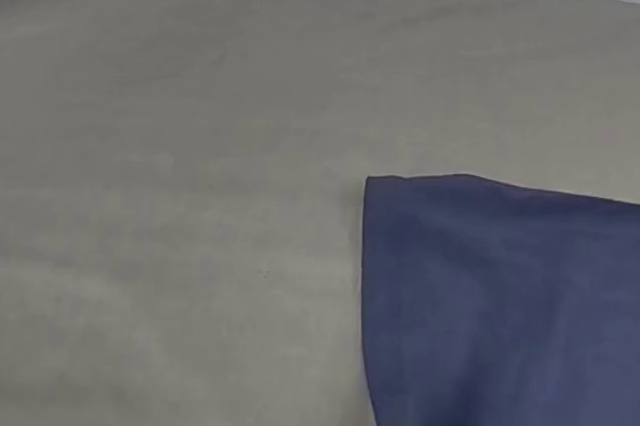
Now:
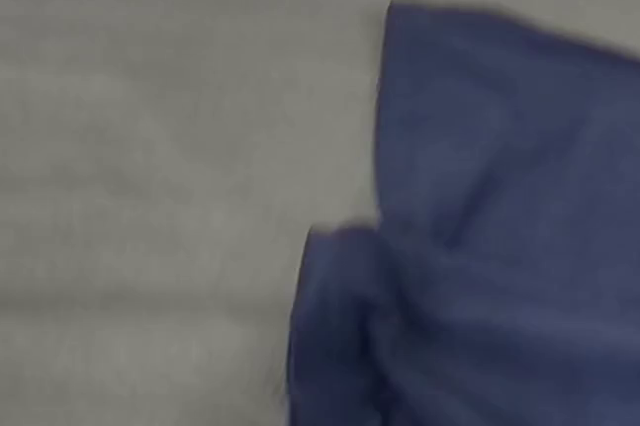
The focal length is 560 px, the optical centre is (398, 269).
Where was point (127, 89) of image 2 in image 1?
[119, 292]
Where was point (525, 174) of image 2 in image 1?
[510, 357]
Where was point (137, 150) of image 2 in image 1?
[134, 361]
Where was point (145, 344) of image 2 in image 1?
out of view
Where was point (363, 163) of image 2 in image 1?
[352, 364]
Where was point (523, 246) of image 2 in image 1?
out of view
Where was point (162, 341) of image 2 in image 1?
out of view
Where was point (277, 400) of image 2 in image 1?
out of view
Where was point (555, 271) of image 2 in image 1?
out of view
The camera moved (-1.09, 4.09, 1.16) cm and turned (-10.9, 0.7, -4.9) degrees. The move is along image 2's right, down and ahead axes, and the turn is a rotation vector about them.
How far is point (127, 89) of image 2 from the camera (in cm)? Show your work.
Same point in image 1: (119, 292)
Lens distortion: too large to triangulate
Estimated depth: about 26.3 cm
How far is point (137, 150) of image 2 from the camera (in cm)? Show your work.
Same point in image 1: (134, 361)
Lens distortion: too large to triangulate
Estimated depth: about 24.0 cm
